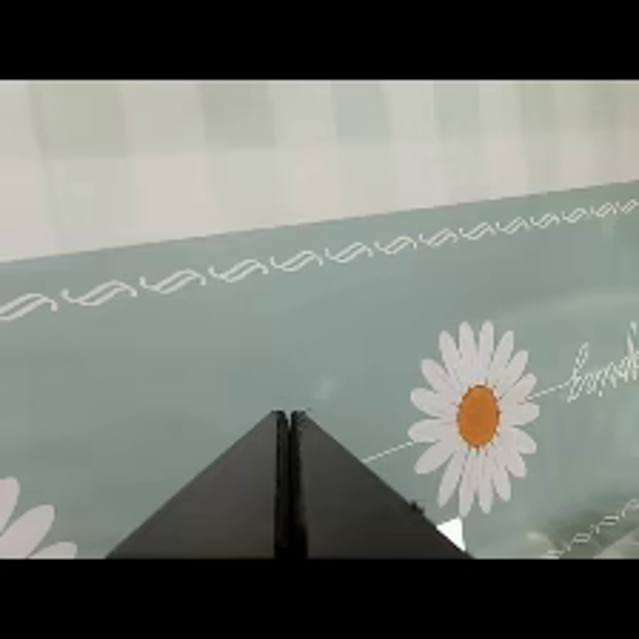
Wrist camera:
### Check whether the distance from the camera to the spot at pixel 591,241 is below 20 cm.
nope

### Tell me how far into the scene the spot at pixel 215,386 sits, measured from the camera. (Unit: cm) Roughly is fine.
32

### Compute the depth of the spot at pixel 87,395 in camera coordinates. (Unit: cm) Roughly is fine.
29

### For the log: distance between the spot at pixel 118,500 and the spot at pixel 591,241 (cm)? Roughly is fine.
37

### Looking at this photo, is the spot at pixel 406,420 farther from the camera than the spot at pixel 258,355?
yep

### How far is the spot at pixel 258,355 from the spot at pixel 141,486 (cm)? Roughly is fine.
8

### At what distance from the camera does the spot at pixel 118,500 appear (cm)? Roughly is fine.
30

